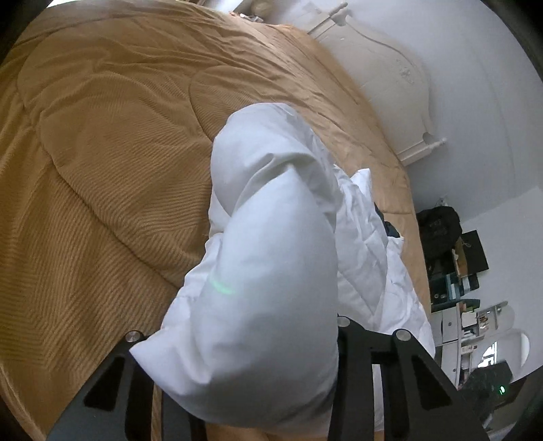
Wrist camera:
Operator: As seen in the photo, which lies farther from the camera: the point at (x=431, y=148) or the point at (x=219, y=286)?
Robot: the point at (x=431, y=148)
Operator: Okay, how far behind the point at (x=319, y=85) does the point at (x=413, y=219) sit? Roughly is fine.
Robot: 0.33 m
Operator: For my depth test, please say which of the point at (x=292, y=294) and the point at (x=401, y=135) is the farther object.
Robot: the point at (x=401, y=135)
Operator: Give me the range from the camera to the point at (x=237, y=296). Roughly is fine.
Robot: 0.06 m
